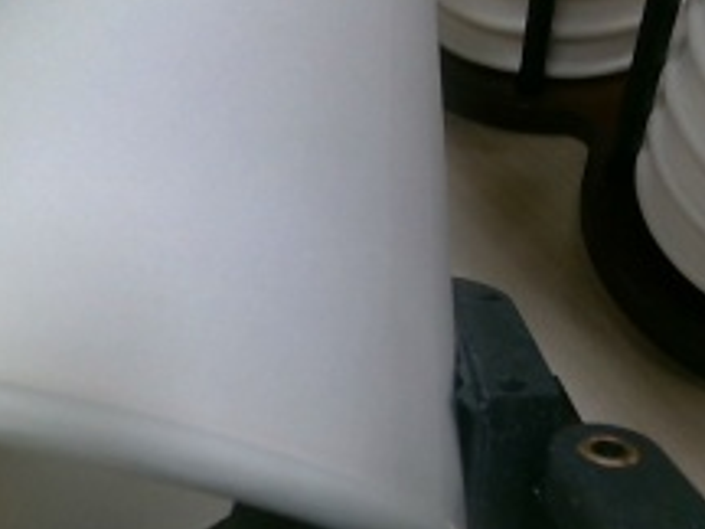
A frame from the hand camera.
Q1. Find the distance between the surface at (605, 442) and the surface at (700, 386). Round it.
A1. 11 cm

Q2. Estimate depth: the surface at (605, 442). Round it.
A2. 7 cm

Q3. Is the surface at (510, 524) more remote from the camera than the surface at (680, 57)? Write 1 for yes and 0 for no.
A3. 0

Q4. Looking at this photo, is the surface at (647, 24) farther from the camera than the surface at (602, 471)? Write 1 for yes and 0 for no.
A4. 1

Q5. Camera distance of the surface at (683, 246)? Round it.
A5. 15 cm

